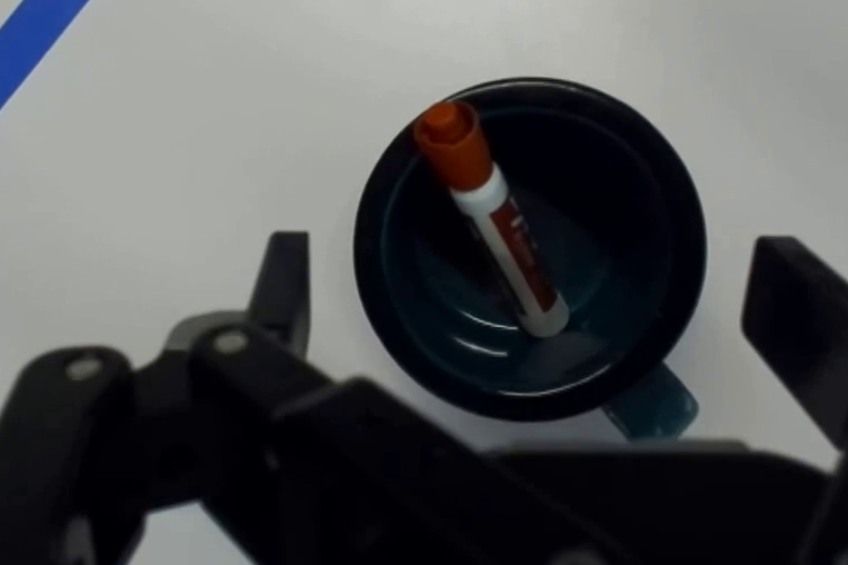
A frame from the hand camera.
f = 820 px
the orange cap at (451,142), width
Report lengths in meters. Around 0.017 m across.
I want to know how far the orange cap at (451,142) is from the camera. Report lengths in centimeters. I'd estimate 22.7 cm.
